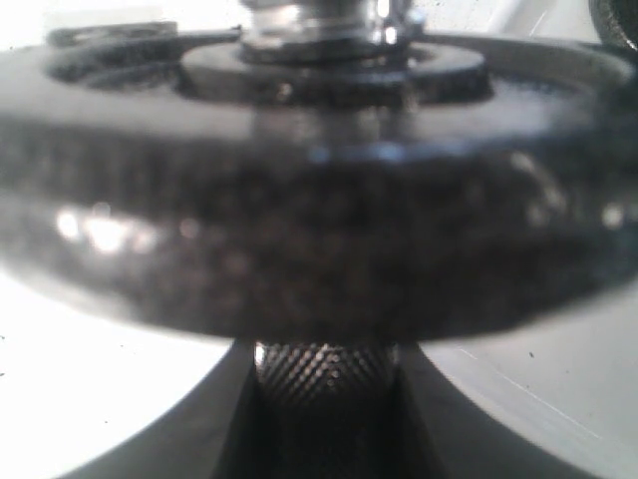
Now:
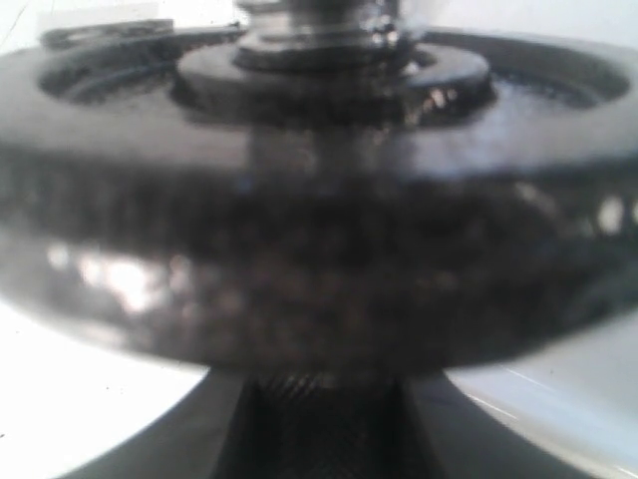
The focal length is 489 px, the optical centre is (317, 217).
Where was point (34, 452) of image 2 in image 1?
[30, 396]
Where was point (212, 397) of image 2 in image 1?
on the gripper
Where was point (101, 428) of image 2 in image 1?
[104, 383]
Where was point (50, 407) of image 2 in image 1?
[55, 353]
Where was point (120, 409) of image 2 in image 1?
[127, 368]
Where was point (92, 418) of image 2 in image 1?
[96, 372]
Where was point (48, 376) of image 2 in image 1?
[58, 322]
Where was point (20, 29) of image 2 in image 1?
out of view
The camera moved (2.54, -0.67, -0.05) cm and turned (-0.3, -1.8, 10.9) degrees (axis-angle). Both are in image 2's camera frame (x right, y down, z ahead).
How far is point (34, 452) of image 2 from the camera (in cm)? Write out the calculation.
Match in image 1: (30, 396)
Lens distortion: small
With the camera's turn undone = (30, 396) rotated by (0.3, 1.8, -10.9) degrees = (89, 439)
Shift in x = 89 - 34 = 55 px
Pixels from centre = 89 - 317 = -228 px
Depth = (focal length · move right - pixels from centre · move ahead) / shift = (489 · 2.54 - (-228) · (-0.05)) / 55 = (1242.06 - 11.4) / 55 = 1230.66 / 55 = 22.4 cm
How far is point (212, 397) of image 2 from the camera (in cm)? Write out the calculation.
Match in image 1: it moves with the camera, so can't triangulate
Depth ≈ 7.4 cm
